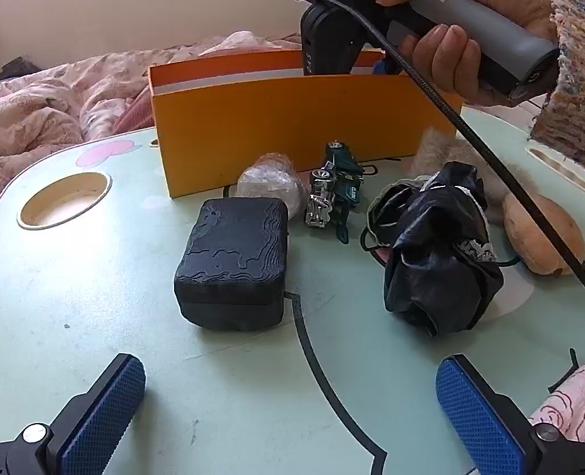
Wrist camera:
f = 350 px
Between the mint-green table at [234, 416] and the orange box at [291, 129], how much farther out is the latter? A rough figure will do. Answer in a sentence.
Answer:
The orange box at [291, 129] is farther from the camera than the mint-green table at [234, 416] by 4 inches.
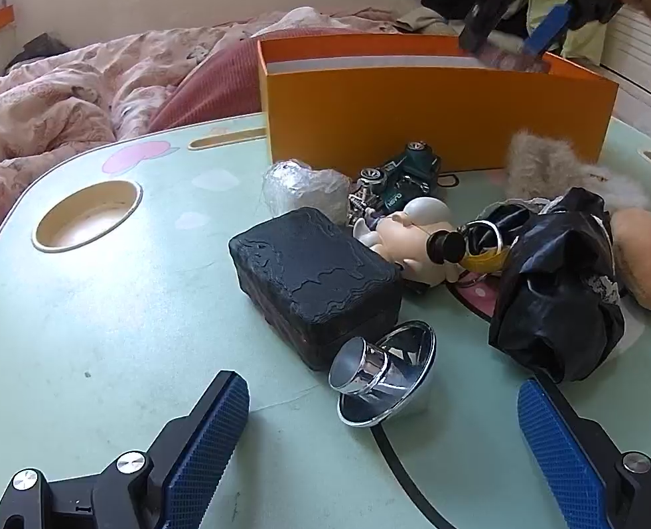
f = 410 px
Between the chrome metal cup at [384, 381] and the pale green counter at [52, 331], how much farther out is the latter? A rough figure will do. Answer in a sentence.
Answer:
The pale green counter at [52, 331] is farther from the camera than the chrome metal cup at [384, 381] by 2 inches.
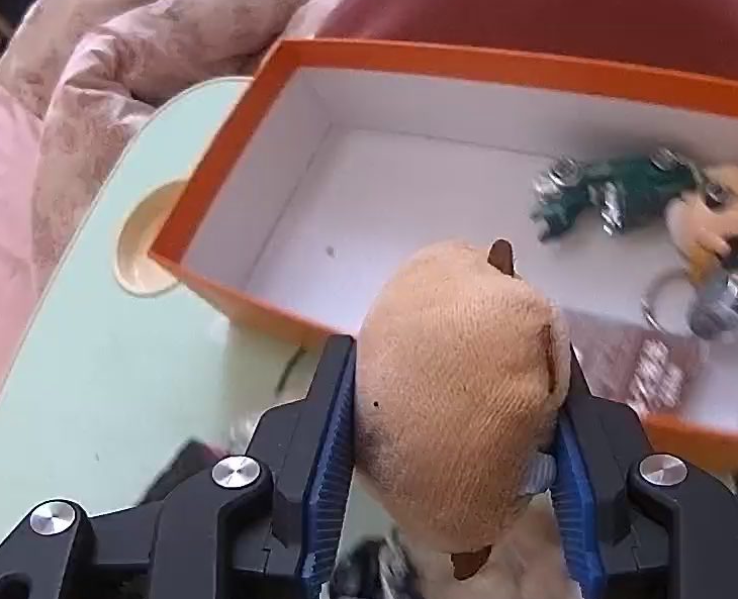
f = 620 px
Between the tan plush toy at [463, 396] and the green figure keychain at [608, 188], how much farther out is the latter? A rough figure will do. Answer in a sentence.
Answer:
The green figure keychain at [608, 188] is farther from the camera than the tan plush toy at [463, 396] by 5 inches.
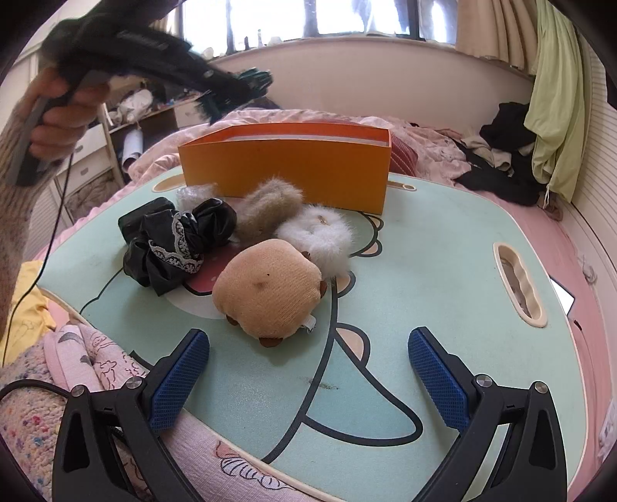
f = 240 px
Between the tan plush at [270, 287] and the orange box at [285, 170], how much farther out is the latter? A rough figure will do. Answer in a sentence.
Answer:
The orange box at [285, 170] is farther from the camera than the tan plush at [270, 287] by 4 inches.
